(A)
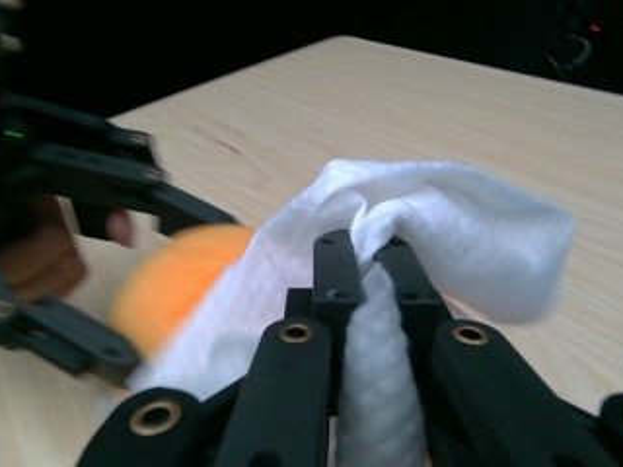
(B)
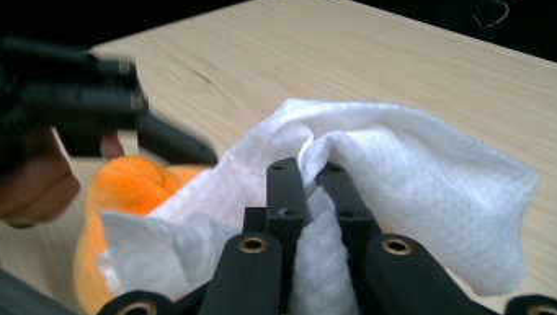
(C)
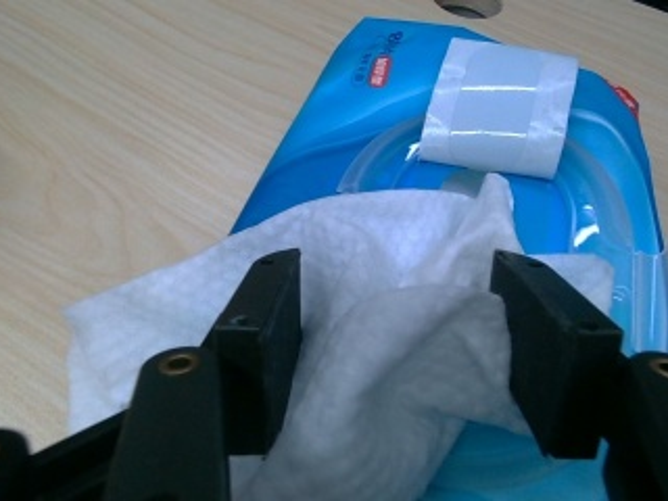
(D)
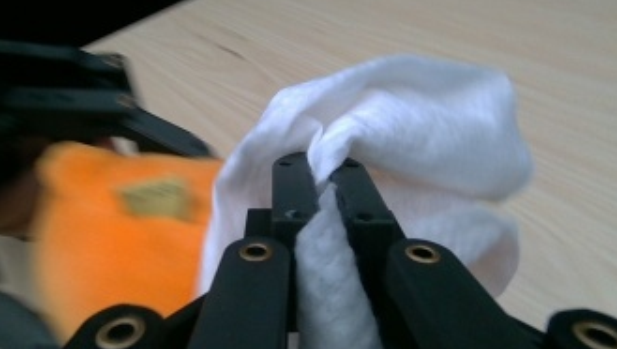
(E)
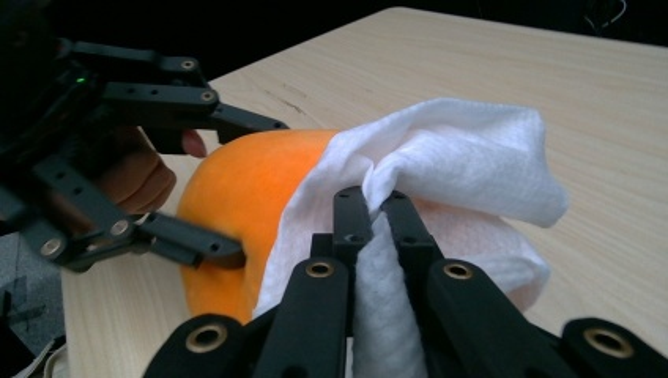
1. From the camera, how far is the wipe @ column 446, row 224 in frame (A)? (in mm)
106 millimeters
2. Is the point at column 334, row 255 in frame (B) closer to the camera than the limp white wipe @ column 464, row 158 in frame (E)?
yes
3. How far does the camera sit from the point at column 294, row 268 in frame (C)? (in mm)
90 millimeters
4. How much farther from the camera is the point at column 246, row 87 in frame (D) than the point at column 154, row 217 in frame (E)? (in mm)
221 millimeters
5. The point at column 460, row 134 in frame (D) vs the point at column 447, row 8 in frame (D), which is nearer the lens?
the point at column 460, row 134 in frame (D)
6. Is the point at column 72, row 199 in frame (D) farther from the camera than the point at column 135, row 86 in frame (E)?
no
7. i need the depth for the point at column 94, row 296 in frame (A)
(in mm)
285 millimeters
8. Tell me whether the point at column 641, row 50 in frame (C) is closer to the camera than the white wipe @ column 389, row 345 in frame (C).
no
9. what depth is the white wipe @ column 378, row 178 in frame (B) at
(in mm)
101 millimeters
